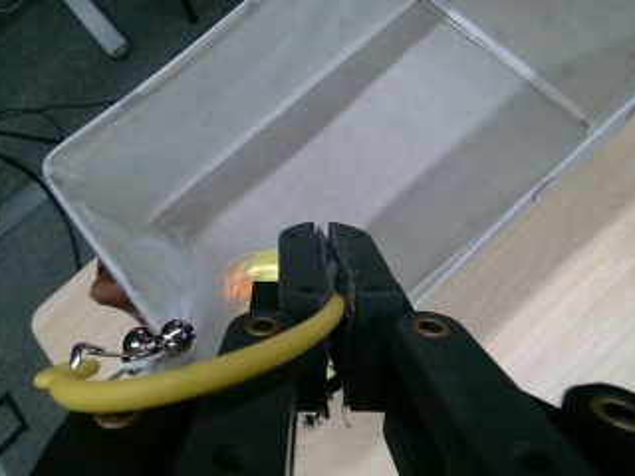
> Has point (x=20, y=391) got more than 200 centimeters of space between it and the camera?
no
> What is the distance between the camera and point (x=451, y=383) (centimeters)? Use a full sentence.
In camera coordinates, point (x=451, y=383) has a depth of 6 centimeters.
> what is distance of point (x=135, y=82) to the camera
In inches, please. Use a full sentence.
The z-distance from the camera to point (x=135, y=82) is 50 inches.
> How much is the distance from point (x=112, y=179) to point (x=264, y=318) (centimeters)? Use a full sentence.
Taking depth into account, point (x=112, y=179) and point (x=264, y=318) are 37 centimeters apart.
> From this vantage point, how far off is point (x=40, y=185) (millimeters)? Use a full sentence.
Measured from the camera, point (x=40, y=185) is 1200 millimeters away.
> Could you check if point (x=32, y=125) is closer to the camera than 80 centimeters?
no
